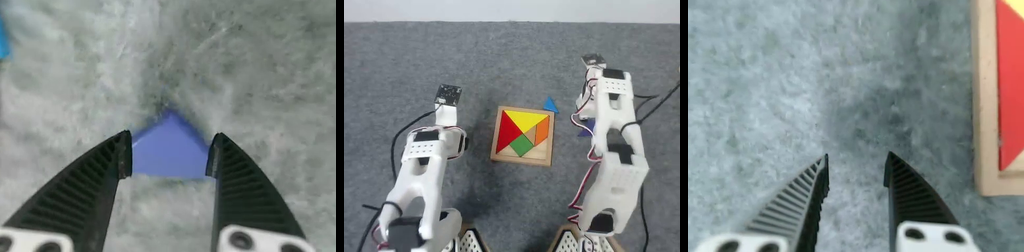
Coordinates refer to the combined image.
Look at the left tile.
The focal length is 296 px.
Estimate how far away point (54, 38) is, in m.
0.13
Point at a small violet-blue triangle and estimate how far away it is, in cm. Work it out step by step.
Location: (168, 150)
Edges: (168, 177), (173, 111)
Apparent size = √((173 − 168)² + (177 − 111)²) = 66 px
Physical size ≈ 3.2 cm
Distance = focal length × physical size ÷ apparent size = 296 × 3.2 ÷ 66 = 14.4 cm
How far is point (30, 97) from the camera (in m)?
0.14
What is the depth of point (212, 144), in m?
0.12
